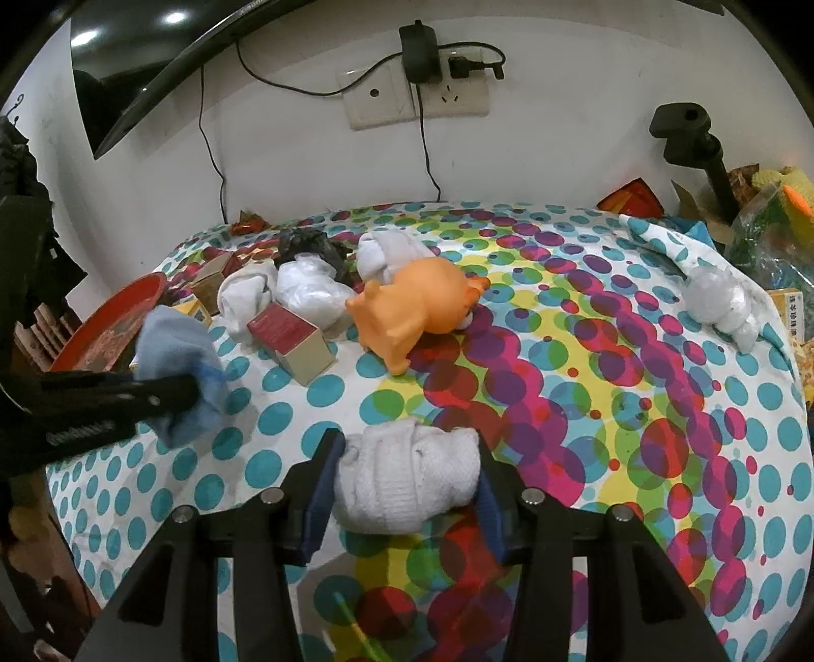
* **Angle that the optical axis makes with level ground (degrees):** 41
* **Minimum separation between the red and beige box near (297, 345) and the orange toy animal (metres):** 0.019
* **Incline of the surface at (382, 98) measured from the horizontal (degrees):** 90
